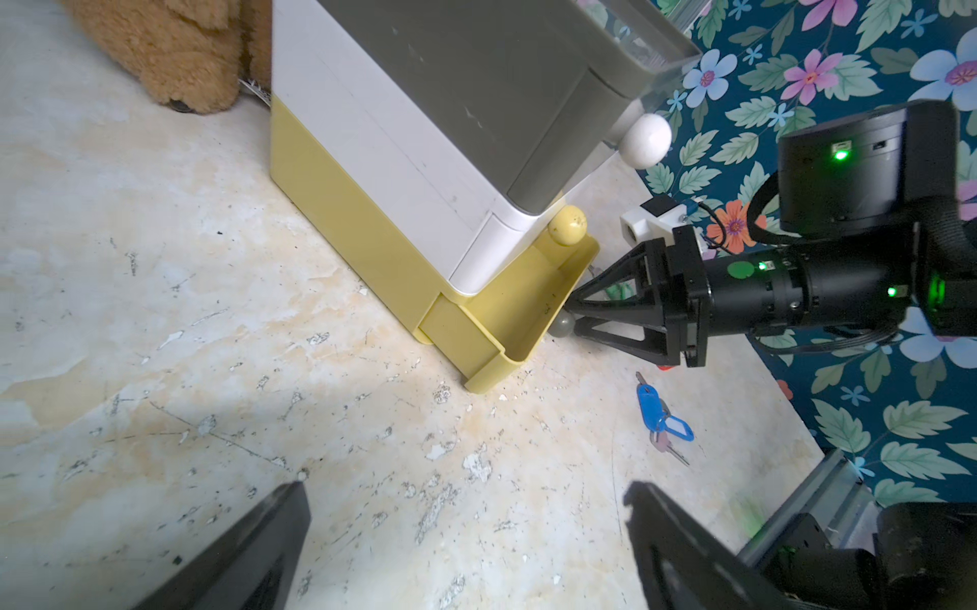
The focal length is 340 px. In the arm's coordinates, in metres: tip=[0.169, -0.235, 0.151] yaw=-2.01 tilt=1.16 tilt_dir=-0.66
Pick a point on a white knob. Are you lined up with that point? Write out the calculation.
White knob: at (646, 143)
Where the gripper would land if lowered straight down: (360, 538)
Gap right in the picture ~ 0.091 m
Gap up in the picture ~ 0.175 m
Picture right, in the arm's axes = (cos(yaw), sin(yaw)) = (cos(-2.01), sin(-2.01)) = (-0.425, -0.905)
Picture up, in the arm's axes = (-sin(yaw), cos(yaw)) = (0.905, -0.425)
Move = gap right * picture right + gap up * picture up = 0.091 * (-0.425, -0.905) + 0.175 * (0.905, -0.425) = (0.120, -0.157) m
New position = tip + move = (0.169, -0.235) + (0.120, -0.157) = (0.289, -0.392) m
Length of the move = sqrt(0.120**2 + (-0.157)**2) = 0.198 m
Lined up (within 0.02 m)? 0.198 >= 0.02, so no
